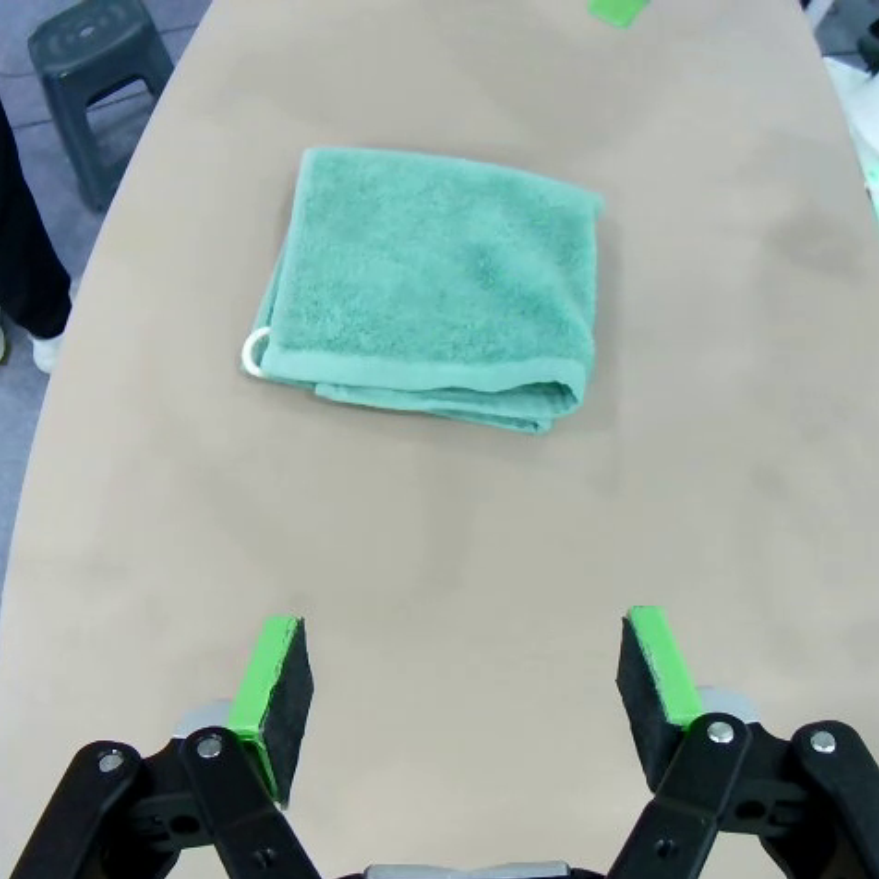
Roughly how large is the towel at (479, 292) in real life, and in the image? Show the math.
True size ≈ 19.7 cm
Edges: (277, 261), (595, 311)
Size in the image = √((595 - 277)² + (311 - 261)²) = 322 px
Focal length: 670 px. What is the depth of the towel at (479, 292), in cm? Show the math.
Depth = focal length · true size / size in the image = 670 · 19.7 / 322 = 41.0 cm
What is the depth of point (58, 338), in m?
1.203
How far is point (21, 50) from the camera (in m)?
1.540
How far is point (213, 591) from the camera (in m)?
0.346
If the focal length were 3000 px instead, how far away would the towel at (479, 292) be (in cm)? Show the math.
Depth = focal length · true size / size in the image = 3000 · 19.7 / 322 = 183.5 cm
